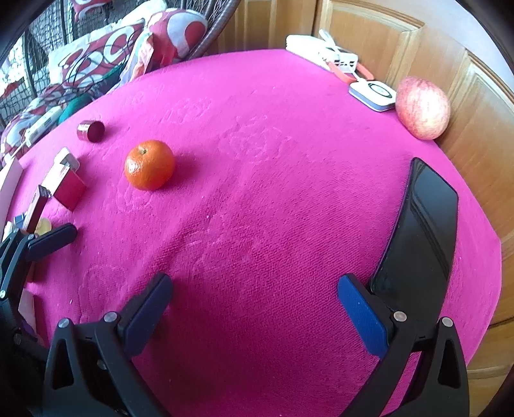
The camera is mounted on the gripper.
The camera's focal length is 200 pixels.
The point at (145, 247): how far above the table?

approx. 0.000 metres

